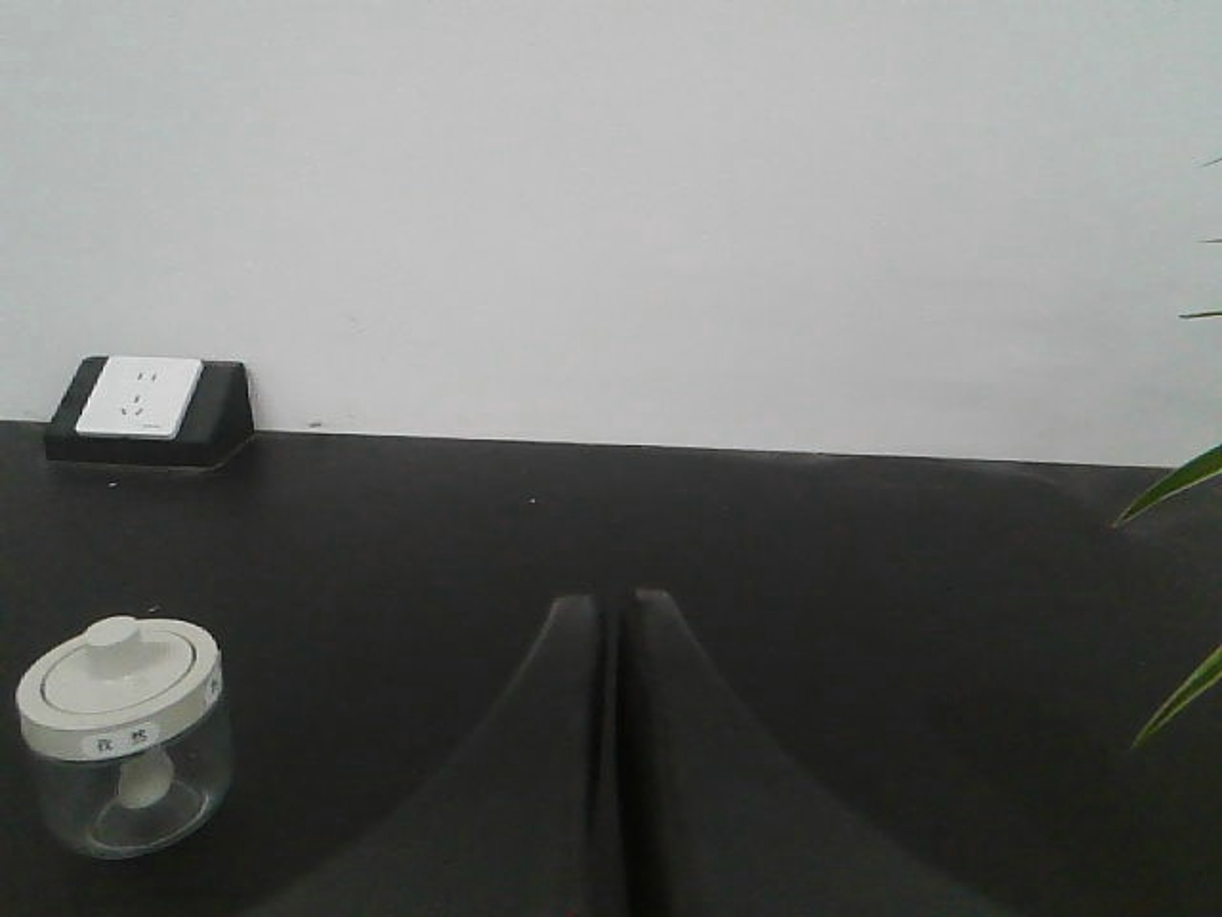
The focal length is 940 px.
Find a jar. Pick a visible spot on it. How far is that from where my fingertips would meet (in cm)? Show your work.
Where the fingertips would meet: pixel (612, 664), depth ≈ 12.0 cm
Jar: pixel (125, 734), depth ≈ 38.7 cm
Forward = object depth - fingertip depth = 38.7 - 12.0 = 26.7 cm
Right of the fingertips ≈ -19.9 cm
Down from the fingertips ≈ 9.4 cm
Distance = √(forward² + right² + down²) = √(26.7² + (-19.9)² + 9.4²) = 34.6 cm
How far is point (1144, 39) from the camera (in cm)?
73.8
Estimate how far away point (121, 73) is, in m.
0.778
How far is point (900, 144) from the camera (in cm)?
77.7
